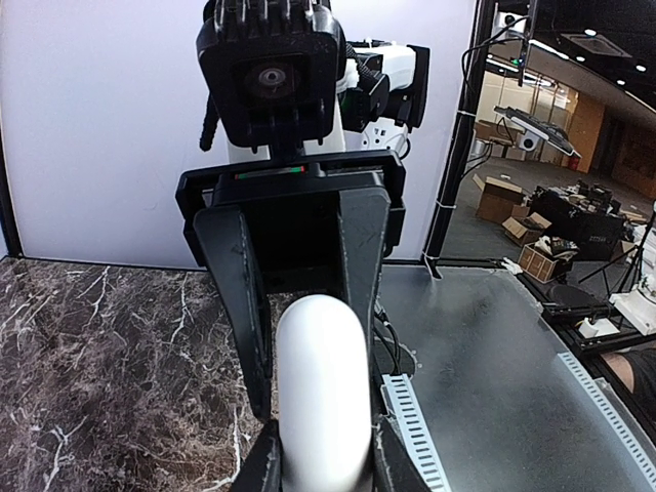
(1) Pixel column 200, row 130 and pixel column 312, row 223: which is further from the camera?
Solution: pixel column 200, row 130
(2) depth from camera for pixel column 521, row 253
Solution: 279.6 cm
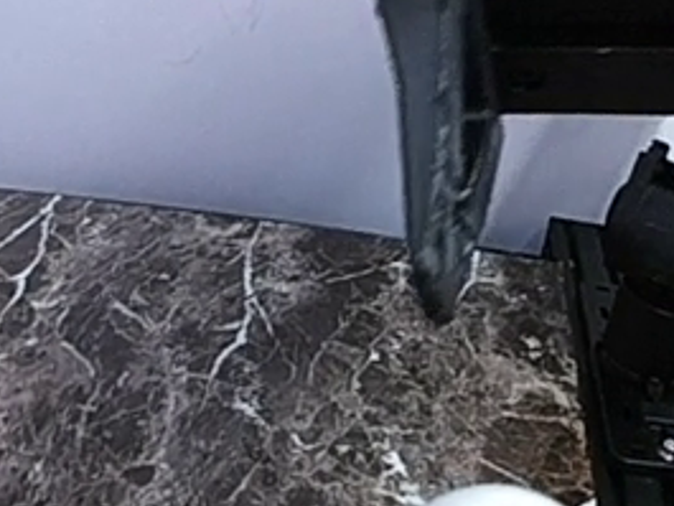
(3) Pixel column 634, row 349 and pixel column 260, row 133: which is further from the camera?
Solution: pixel column 260, row 133
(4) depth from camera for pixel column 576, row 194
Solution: 71.9 cm
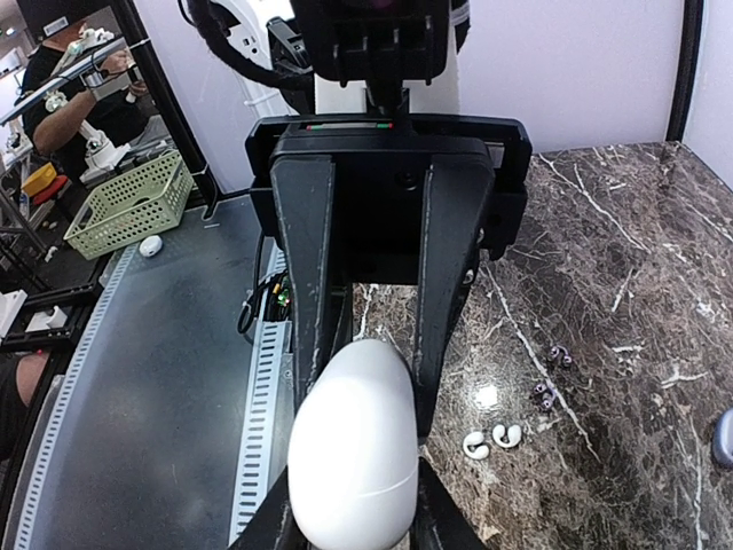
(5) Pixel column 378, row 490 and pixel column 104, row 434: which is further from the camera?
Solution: pixel column 104, row 434
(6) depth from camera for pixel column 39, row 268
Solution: 245.9 cm
